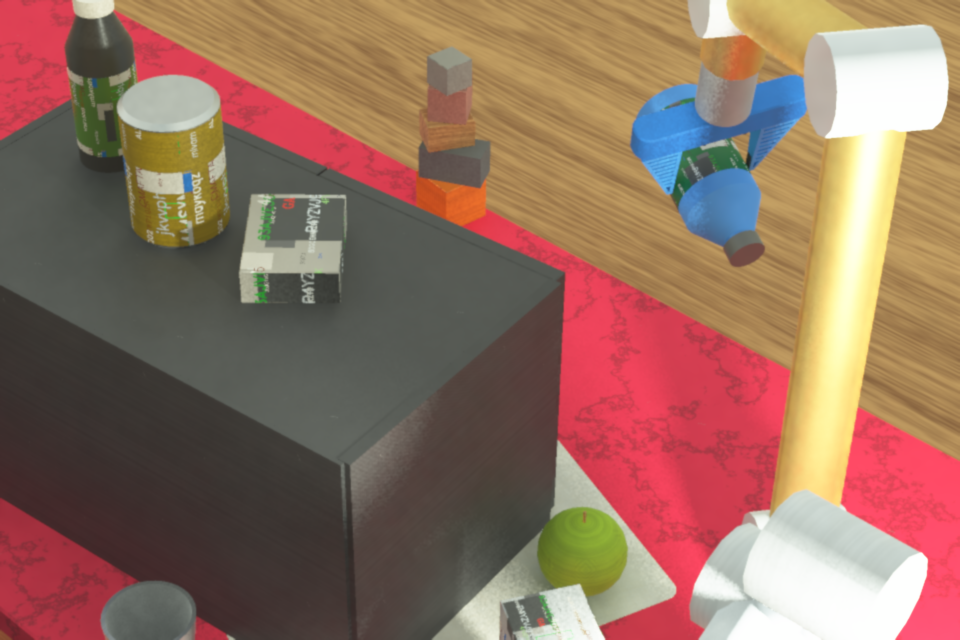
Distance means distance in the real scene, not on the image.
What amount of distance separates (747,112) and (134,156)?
1.500ft

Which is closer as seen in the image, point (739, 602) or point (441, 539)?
point (739, 602)

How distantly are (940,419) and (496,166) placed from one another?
839mm

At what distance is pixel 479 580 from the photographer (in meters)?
1.493

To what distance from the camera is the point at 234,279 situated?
1.412m

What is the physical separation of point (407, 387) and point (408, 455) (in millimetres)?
46

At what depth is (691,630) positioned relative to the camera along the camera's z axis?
1.473 meters

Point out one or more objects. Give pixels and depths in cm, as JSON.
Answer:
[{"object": "block", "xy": [445, 133], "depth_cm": 182.3}]

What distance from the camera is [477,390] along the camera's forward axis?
136.6 cm

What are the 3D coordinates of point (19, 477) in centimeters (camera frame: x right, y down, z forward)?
(-36.6, 12.5, 153.9)

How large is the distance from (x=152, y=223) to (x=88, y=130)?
0.120m

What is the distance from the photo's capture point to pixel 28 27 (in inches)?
85.34

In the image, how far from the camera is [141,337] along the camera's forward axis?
1.358m

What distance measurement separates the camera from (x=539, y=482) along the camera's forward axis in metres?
1.516

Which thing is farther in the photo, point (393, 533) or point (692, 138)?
point (692, 138)

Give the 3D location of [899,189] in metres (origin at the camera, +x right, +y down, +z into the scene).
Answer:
(0.655, -0.204, 3.021)

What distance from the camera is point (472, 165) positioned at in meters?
1.832

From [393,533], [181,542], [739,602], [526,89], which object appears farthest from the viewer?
[526,89]
